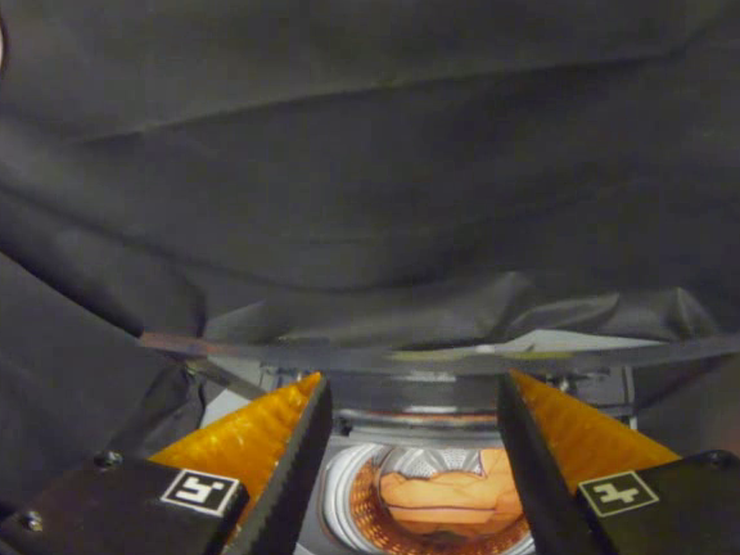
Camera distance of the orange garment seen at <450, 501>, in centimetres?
About 64.8 centimetres
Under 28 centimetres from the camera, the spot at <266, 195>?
No
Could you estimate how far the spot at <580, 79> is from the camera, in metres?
About 0.321 metres
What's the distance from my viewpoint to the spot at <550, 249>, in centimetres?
About 72.2 centimetres
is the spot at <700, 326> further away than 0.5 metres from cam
Yes
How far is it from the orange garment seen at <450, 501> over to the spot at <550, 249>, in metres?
About 0.581 metres
